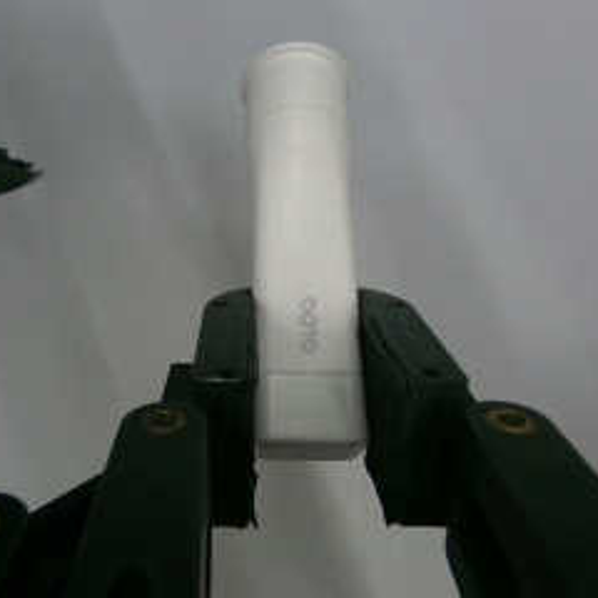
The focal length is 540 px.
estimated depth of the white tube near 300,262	8.5 cm
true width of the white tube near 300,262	1.6 cm
